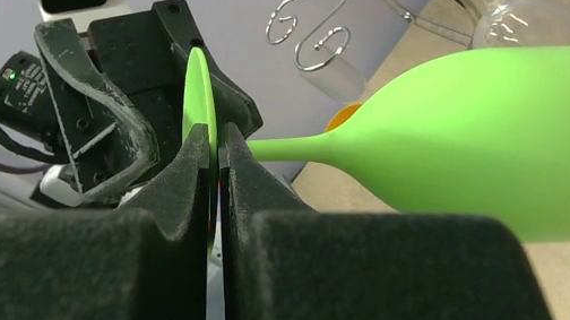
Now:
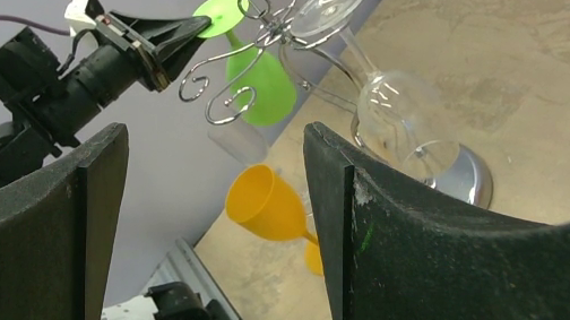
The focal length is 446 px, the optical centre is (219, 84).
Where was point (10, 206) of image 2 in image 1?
on the gripper
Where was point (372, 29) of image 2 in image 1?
out of view
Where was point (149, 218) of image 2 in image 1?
hidden
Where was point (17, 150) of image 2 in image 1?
moved
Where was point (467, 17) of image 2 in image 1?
out of view
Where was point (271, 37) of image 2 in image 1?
out of view
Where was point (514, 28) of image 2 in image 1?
out of view
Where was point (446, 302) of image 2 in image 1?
on the gripper
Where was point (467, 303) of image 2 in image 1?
on the gripper
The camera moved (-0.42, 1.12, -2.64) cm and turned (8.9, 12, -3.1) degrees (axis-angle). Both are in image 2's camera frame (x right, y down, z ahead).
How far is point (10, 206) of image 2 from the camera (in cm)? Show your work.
In image 1: it moves with the camera, so can't triangulate
Depth by eye ~ 7.9 cm
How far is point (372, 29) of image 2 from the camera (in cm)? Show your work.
In image 1: out of view, so can't triangulate
Depth by eye ~ 89.6 cm
